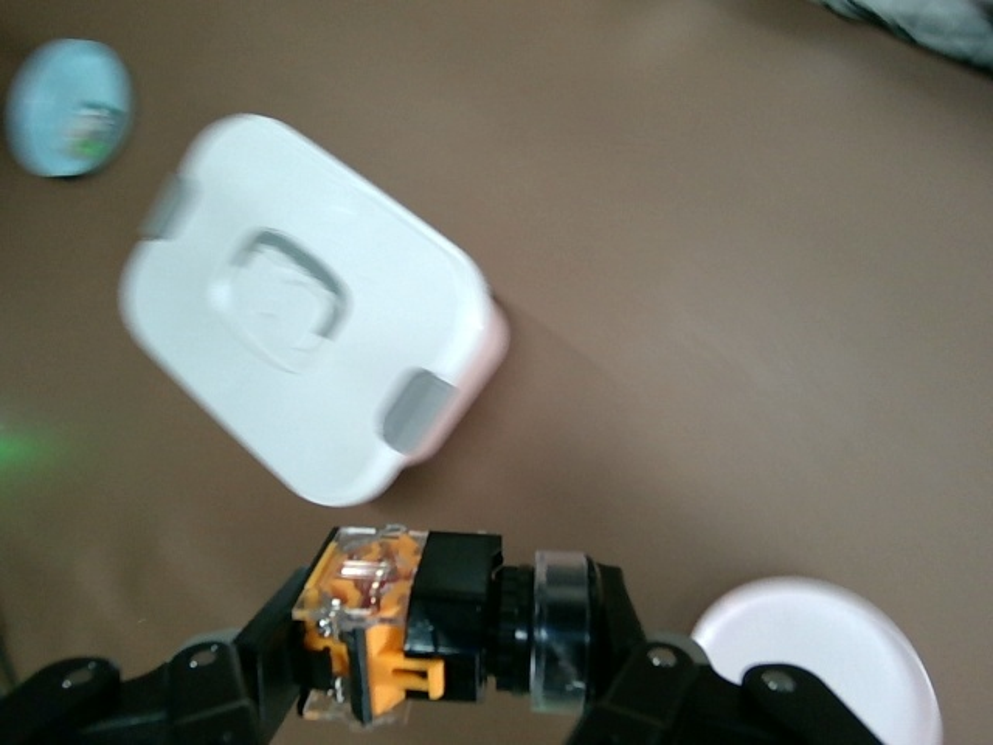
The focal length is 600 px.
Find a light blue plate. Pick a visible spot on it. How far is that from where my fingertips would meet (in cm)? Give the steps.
Where the fingertips would meet: pixel (461, 594), depth ≈ 16.4 cm
Light blue plate: pixel (70, 92), depth ≈ 80.5 cm
Forward = object depth − fingertip depth = 80.5 − 16.4 = 64.1 cm
Right of the fingertips ≈ -57.1 cm
Down from the fingertips ≈ -44.2 cm
Distance = √(forward² + right² + down²) = √(64.1² + (-57.1)² + (-44.2)²) = 96.6 cm
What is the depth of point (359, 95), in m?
0.673
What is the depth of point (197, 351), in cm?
52.9
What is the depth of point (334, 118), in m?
0.682
